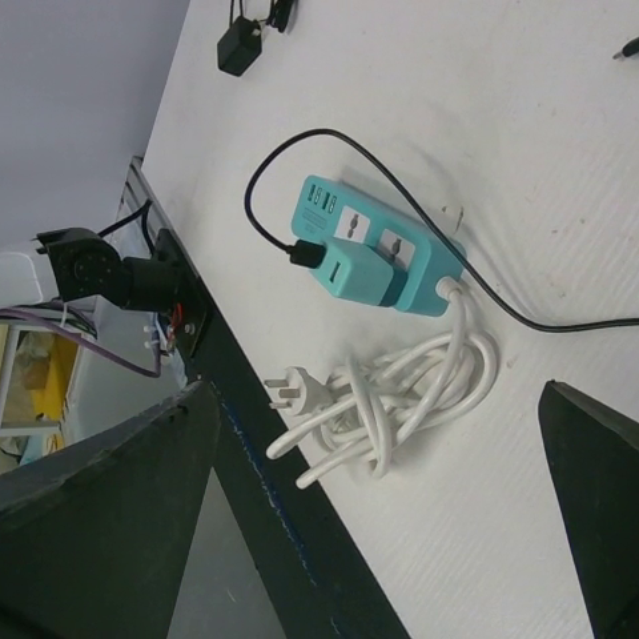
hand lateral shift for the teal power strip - 0.4 cm to the left
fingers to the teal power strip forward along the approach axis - 15.5 cm
